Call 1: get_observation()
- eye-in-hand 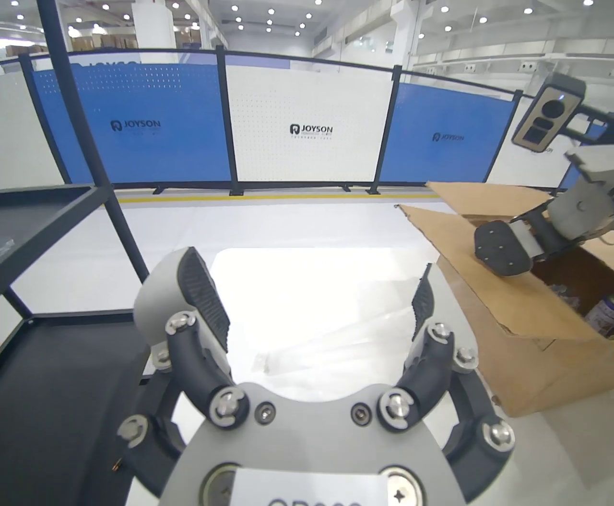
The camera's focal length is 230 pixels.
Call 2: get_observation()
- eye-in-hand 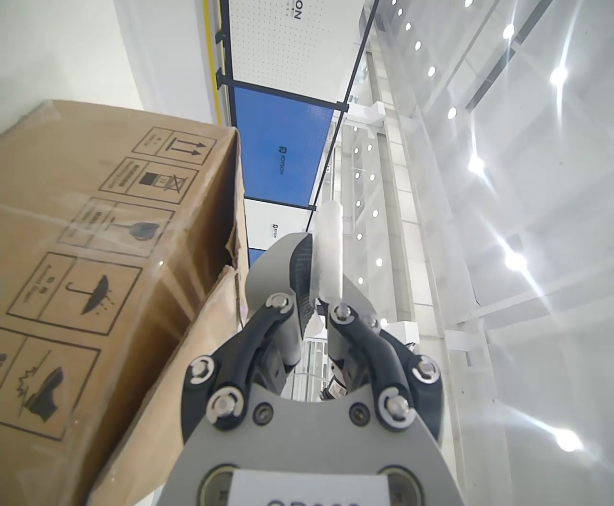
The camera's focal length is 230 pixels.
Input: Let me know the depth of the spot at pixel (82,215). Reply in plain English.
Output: It's 0.12 metres away.
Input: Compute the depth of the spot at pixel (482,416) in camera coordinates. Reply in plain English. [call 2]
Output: Approximately 6.20 metres.
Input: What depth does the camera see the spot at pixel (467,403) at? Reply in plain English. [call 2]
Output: The spot at pixel (467,403) sits about 6.76 metres away.
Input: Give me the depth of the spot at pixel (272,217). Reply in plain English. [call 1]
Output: About 1.97 metres.
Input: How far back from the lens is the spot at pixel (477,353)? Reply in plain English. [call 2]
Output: Around 6.97 metres.
